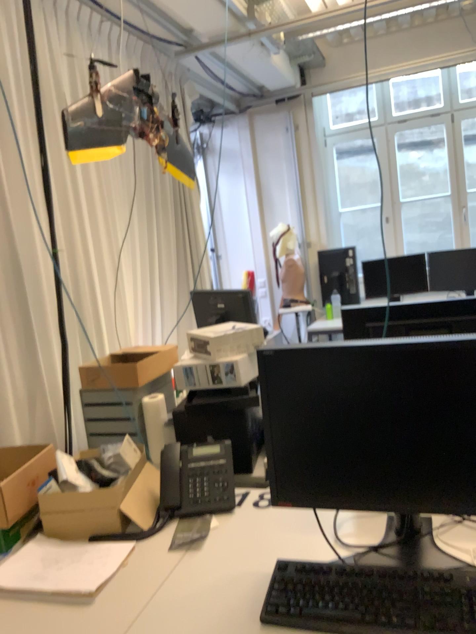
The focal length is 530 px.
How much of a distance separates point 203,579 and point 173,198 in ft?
9.86

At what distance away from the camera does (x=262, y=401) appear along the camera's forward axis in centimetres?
119

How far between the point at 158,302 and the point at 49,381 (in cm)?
140

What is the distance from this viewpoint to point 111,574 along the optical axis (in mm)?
1261

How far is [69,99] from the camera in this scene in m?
2.43

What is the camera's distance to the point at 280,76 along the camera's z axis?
4660 mm

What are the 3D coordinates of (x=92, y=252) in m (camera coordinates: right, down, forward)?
(-0.77, -0.33, 2.78)

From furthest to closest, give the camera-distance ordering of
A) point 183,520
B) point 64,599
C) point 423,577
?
point 183,520 > point 64,599 > point 423,577

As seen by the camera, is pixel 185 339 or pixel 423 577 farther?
pixel 185 339

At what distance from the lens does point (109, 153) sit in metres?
1.81

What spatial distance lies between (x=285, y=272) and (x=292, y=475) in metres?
3.87

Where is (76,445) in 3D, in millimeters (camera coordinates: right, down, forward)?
(-656, 529, 2160)

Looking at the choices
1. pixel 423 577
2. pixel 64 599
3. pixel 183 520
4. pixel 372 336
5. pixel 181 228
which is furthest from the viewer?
pixel 181 228

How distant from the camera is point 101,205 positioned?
9.20 feet

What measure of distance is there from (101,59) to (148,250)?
46.0 inches

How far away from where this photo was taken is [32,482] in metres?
1.58

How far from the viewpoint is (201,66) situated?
414cm

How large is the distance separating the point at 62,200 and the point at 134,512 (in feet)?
5.84

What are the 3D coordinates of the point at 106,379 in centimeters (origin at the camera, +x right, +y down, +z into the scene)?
(-52, 25, 208)

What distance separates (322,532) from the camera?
134 cm

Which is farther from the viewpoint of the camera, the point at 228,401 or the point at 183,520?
the point at 228,401

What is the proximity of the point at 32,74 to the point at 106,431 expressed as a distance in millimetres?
1564

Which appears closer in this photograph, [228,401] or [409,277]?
[228,401]
